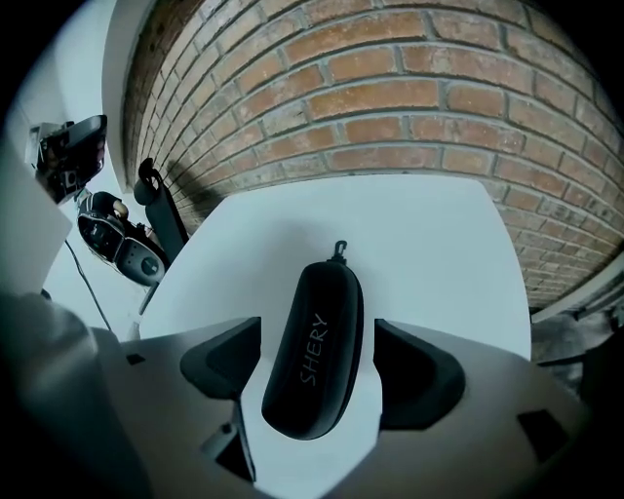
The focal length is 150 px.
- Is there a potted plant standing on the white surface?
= No
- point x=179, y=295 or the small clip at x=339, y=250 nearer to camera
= small clip at x=339, y=250
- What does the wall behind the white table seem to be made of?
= Bricks and mortar
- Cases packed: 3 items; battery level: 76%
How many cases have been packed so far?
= 3 items
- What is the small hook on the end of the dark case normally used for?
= Clipping it onto something
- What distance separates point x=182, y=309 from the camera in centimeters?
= 27.1
